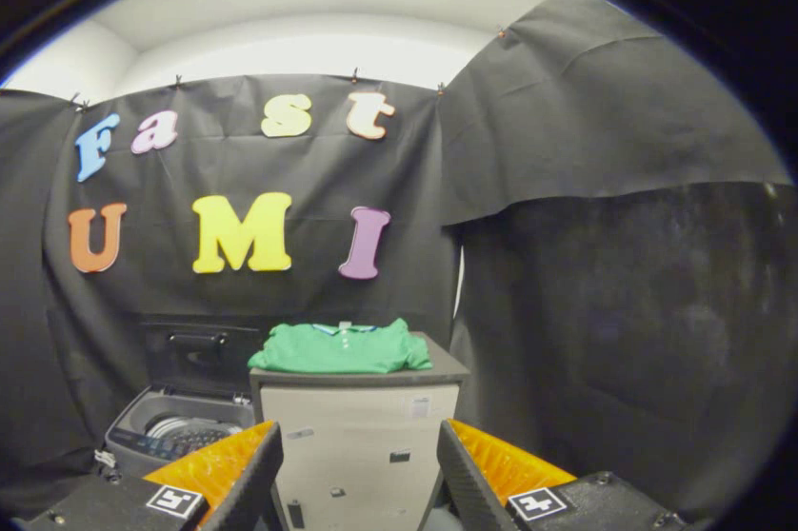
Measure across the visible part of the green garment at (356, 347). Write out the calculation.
True size ≈ 31.9 cm
Opposite edges: (257, 352), (426, 344)
Size in pixels = √((426 − 257)² + (352 − 344)²) = 169 px
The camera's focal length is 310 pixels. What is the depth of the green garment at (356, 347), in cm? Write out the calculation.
Depth = focal length × true size / size in pixels = 310 × 31.9 / 169 = 58.5 cm
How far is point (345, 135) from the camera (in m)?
0.993
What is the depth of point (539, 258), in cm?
68.2
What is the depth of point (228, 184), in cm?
94.3
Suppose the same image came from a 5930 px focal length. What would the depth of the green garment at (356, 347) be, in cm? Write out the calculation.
Depth = focal length × true size / size in pixels = 5930 × 31.9 / 169 = 1119.3 cm
